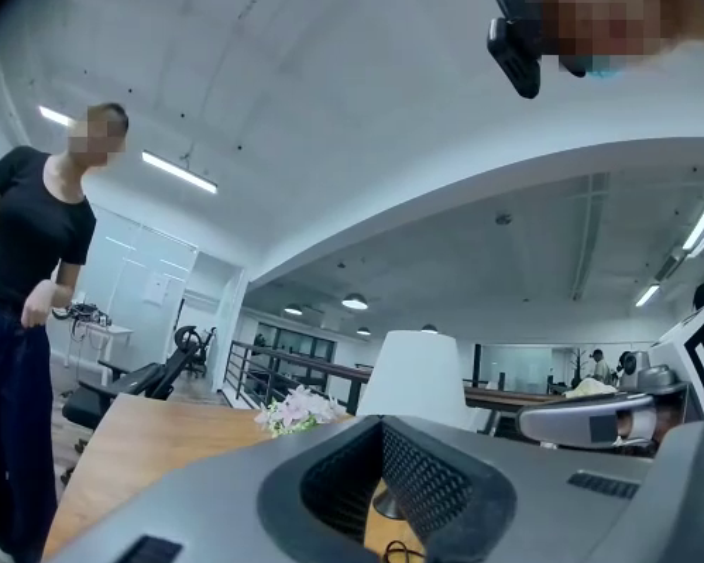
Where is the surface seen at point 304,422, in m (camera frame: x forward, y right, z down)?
(0.426, -0.120, 0.319)

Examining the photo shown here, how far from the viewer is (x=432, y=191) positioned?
1312 mm

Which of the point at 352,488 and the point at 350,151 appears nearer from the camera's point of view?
the point at 352,488

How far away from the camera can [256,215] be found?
419.3cm

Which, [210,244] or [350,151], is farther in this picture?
[210,244]

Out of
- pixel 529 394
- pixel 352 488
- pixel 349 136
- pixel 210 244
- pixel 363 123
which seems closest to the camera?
pixel 352 488

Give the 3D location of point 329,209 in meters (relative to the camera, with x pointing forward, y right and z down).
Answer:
(2.516, -0.275, -0.852)

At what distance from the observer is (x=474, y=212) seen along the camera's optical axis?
2447mm

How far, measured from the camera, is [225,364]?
3.698 metres

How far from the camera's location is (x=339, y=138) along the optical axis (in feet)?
8.615

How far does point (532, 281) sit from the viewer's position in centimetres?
321.7

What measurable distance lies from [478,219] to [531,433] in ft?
9.953

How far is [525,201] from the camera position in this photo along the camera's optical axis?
6.514 ft

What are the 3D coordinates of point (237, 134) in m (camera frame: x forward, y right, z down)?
(2.829, -1.758, -2.226)

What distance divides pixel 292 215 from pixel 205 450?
11.902ft

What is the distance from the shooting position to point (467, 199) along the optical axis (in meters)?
1.266

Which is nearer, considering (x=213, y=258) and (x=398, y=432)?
(x=398, y=432)

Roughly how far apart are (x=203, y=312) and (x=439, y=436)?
4.810m

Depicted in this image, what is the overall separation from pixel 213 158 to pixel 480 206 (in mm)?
4269

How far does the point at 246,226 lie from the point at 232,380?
298.1 centimetres

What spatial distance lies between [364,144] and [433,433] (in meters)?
3.072

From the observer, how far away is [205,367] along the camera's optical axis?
4.044 meters

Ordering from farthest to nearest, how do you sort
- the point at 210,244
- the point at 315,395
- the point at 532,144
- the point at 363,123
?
the point at 210,244 → the point at 363,123 → the point at 532,144 → the point at 315,395
